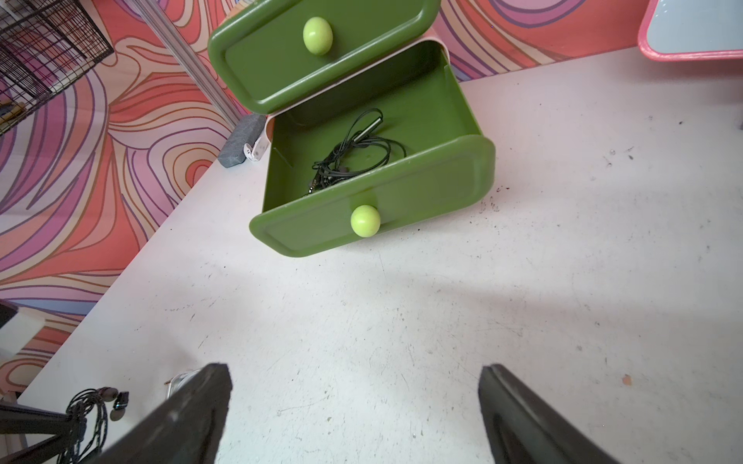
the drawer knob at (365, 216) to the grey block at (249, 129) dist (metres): 0.583
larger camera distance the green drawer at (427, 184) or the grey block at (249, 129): grey block
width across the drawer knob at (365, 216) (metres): 0.024
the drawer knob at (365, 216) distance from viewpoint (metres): 0.209
